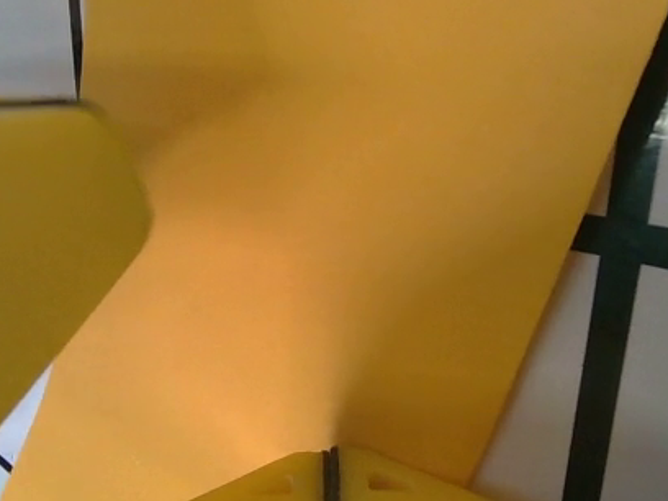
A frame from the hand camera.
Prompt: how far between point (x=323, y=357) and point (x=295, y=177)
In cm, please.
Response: Approximately 2.6 centimeters.

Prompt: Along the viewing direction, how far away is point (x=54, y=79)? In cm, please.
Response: Approximately 12.7 centimeters.

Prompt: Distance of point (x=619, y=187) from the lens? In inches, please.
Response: Approximately 2.5 inches.

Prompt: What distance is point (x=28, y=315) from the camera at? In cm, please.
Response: Approximately 5.8 centimeters.

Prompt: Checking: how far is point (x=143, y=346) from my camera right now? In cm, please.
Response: Approximately 12.4 centimeters.

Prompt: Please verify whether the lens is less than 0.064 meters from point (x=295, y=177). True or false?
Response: False.

